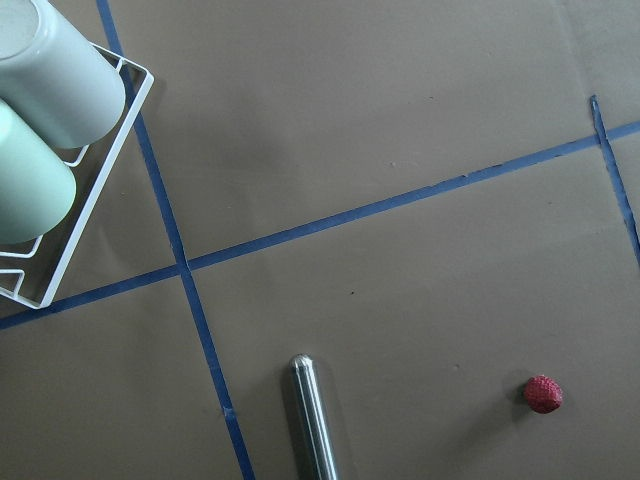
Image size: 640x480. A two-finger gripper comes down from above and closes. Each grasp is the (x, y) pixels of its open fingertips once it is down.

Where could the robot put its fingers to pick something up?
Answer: [[495, 394], [575, 389]]

